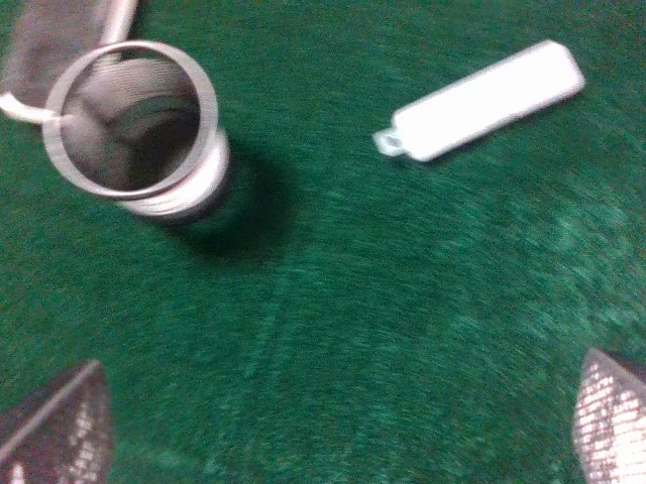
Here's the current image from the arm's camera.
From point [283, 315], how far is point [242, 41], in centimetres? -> 19.9 centimetres
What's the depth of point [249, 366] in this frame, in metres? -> 0.411 metres
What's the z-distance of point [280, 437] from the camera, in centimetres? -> 40.5 centimetres
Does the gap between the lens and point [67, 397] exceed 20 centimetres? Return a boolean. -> false
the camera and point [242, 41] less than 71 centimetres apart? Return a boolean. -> true
